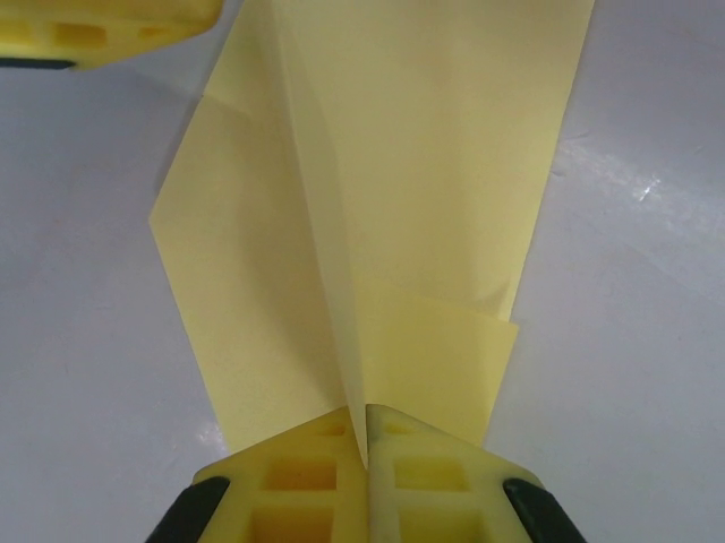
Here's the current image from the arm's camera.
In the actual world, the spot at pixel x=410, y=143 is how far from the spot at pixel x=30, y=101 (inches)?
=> Approximately 5.4 in
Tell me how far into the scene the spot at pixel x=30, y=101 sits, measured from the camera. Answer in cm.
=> Approximately 15.2 cm
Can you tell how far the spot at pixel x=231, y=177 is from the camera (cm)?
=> Approximately 12.3 cm
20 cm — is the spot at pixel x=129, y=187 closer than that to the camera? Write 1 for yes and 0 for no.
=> 1
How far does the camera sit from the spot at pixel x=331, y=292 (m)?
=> Approximately 0.107 m
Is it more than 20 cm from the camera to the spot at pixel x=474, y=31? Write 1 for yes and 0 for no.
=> 0
